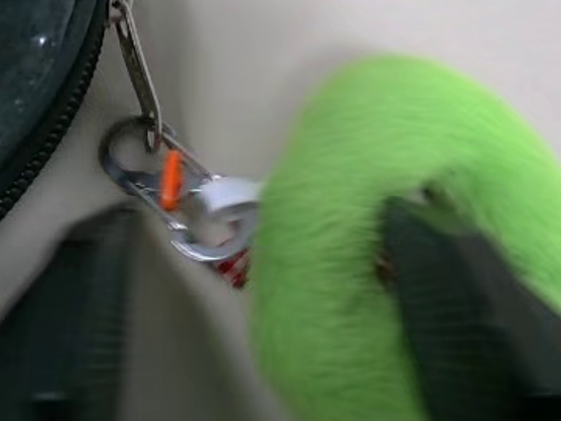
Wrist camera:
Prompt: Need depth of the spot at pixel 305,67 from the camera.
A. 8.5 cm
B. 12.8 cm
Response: B

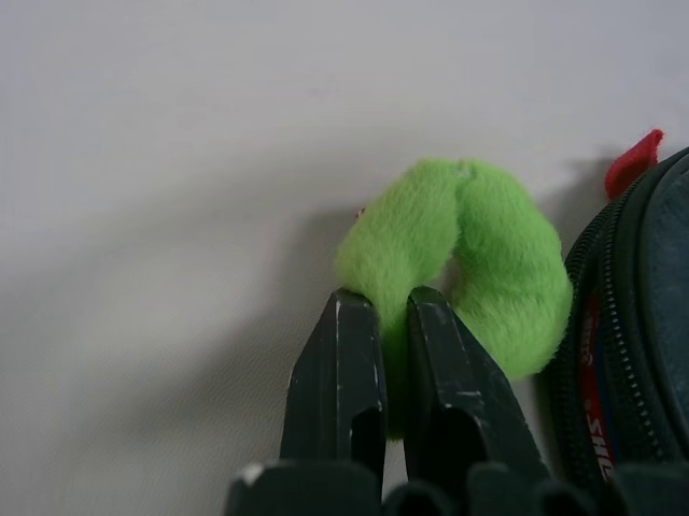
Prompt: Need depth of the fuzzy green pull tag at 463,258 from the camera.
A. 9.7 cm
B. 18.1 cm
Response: A

